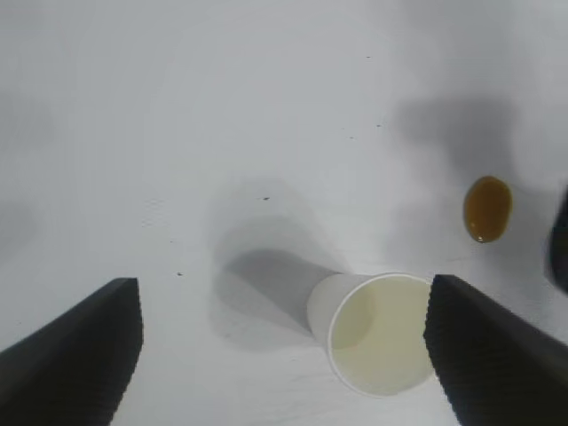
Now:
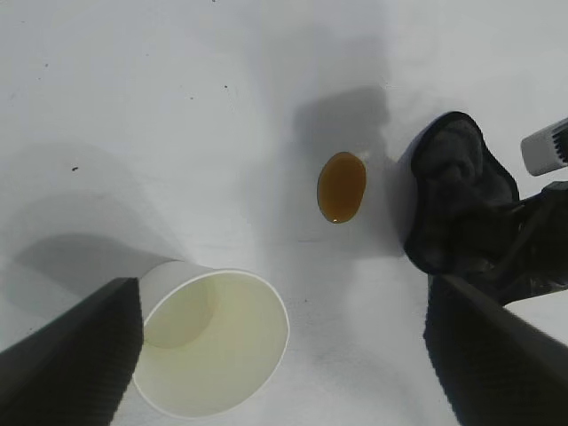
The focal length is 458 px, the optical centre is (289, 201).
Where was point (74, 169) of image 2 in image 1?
[266, 198]
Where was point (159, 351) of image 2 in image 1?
[330, 349]
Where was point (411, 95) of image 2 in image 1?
[552, 119]
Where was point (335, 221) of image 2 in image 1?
[480, 240]
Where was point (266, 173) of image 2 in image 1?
[414, 197]
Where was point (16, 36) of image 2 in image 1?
[225, 102]
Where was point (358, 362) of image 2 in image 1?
hidden
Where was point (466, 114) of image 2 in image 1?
out of view
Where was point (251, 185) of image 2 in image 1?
[402, 209]
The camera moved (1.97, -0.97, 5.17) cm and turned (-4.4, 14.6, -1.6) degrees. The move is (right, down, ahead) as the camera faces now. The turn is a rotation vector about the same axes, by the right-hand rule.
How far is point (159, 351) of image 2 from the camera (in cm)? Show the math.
Same point in image 1: (330, 349)
Lens distortion: small
With the camera's turn undone = (330, 349) rotated by (4.4, -14.6, 1.6) degrees = (209, 312)
Parallax in x = 209 − 159 = 50 px
Pixels from centre = 209 − 289 = -80 px
Depth = (focal length × move right − pixels from centre × move ahead) / parallax = (458 × 1.97 − (-80) × 5.17) / 50 = (902.26 − (-413.6)) / 50 = 1315.86 / 50 = 26.3 cm
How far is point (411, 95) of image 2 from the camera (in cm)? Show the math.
Same point in image 1: (552, 119)
Lens distortion: small
With the camera's turn undone = (552, 119) rotated by (4.4, -14.6, 1.6) degrees = (419, 98)
Parallax in x = 419 − 411 = 8 px, too small to triangulate
Depth by eye ≈ 35.5 cm
